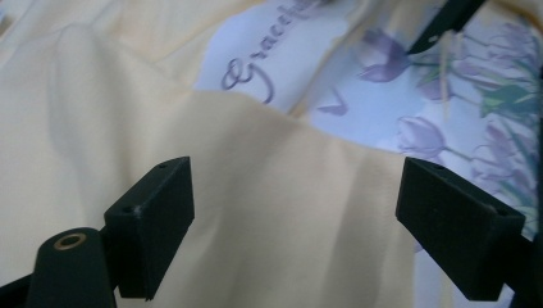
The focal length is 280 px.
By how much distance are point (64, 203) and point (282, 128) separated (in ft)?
0.339

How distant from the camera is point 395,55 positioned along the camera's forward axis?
0.159m

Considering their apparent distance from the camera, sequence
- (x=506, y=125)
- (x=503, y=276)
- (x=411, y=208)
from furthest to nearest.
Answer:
(x=506, y=125) → (x=411, y=208) → (x=503, y=276)

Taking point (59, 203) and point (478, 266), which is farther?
point (59, 203)

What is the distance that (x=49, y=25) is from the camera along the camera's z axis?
0.526 feet

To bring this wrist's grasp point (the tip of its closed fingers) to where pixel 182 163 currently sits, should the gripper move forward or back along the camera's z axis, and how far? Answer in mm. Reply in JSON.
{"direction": "back", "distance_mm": 30}

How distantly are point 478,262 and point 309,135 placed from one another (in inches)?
2.31

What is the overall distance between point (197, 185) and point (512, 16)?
0.713 feet

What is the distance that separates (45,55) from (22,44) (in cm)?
1.7

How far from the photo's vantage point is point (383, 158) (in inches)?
3.78

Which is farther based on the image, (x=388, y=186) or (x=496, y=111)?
(x=496, y=111)

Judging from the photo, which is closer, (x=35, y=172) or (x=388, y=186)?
(x=388, y=186)

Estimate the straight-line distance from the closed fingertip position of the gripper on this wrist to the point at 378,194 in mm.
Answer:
33

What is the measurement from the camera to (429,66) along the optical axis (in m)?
0.156

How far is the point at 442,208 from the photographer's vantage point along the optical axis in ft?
0.236

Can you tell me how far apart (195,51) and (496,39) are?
17.7 cm

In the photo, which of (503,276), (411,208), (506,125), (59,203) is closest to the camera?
(503,276)

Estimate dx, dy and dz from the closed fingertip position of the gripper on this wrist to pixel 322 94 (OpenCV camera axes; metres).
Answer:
(0.017, -0.038, 0.036)

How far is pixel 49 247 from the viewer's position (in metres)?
0.057

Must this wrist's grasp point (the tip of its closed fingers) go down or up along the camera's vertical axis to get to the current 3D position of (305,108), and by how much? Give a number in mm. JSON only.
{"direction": "up", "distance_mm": 30}

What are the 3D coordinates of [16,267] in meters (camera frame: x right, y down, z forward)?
(-0.101, 0.045, 0.110)

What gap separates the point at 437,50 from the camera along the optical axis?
160mm

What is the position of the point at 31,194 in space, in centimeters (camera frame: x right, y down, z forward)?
(-10.8, 1.8, 12.4)

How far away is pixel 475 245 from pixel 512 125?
0.388 feet

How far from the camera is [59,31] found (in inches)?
6.24

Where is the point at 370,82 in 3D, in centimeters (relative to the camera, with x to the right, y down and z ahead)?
(5.5, -3.9, 15.2)

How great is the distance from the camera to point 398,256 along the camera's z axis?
0.086 m
